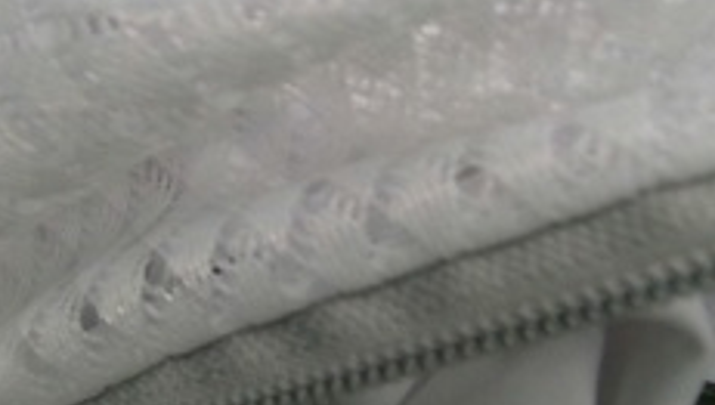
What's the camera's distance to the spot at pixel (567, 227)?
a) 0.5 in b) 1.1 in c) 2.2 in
c
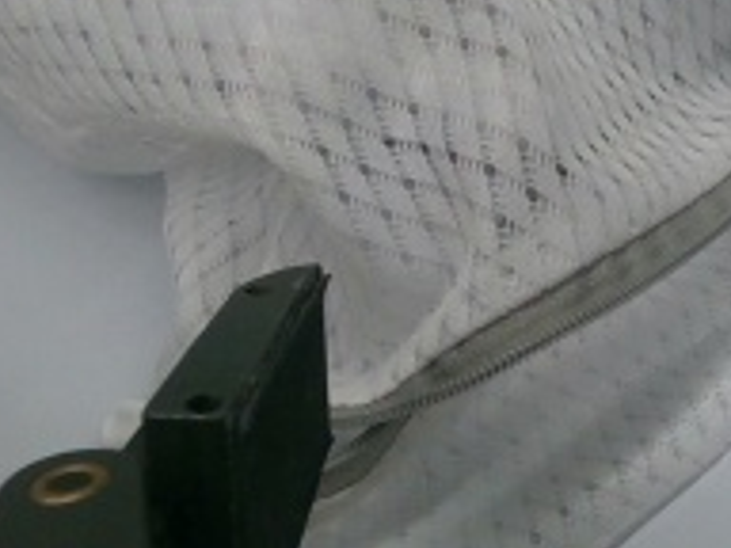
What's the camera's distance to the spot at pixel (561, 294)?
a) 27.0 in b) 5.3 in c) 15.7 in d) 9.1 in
b
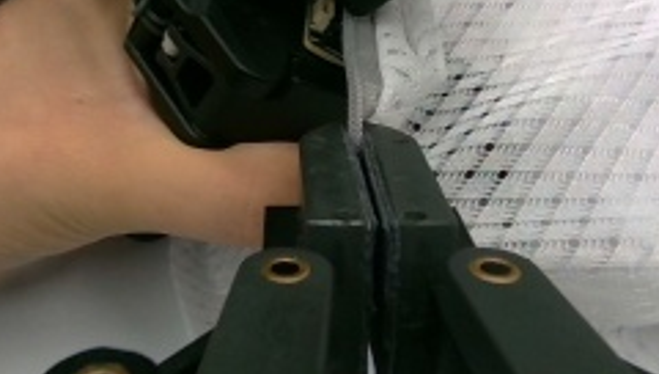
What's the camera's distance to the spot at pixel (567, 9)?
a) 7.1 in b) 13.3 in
a
